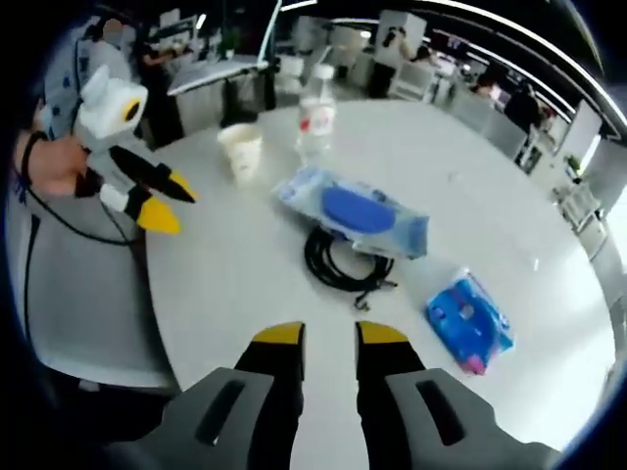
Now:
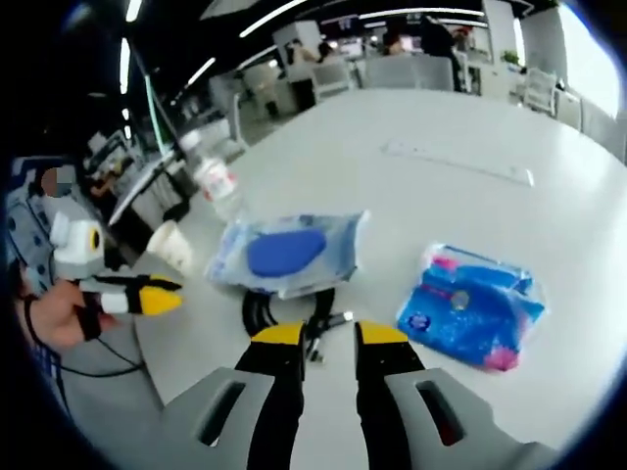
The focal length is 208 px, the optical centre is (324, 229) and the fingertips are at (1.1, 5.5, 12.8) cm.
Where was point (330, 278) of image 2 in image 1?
[399, 252]
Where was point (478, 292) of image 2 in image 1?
[480, 313]
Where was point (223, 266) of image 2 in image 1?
[294, 194]
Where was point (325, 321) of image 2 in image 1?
[381, 282]
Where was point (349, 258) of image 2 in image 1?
[419, 244]
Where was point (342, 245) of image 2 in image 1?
[411, 232]
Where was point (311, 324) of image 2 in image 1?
[368, 280]
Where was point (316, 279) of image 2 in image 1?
[387, 247]
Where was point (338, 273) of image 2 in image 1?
[407, 251]
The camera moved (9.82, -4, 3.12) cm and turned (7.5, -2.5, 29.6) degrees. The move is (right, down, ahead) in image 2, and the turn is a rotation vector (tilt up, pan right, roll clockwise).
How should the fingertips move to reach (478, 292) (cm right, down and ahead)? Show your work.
Match in image 1: (480, 313)
Lens distortion: too large to triangulate
Depth ~ 13.9 cm
Right of the camera ~ 13.5 cm
Down from the camera ~ 5.5 cm
Offset = (right, down, depth) - fingertips = (13.5, 5.5, 13.9) - (1.1, 5.5, 12.8) = (12.4, 0.0, 1.1) cm
Would the fingertips close on that exact spot? no
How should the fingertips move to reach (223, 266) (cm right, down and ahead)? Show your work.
Match in image 1: (294, 194)
Lens distortion: too large to triangulate
Depth ~ 26.5 cm
Right of the camera ~ -14.1 cm
Down from the camera ~ 5.3 cm
Offset = (right, down, depth) - fingertips = (-14.1, 5.3, 26.5) - (1.1, 5.5, 12.8) = (-15.2, -0.2, 13.7) cm
Would the fingertips close on that exact spot? no
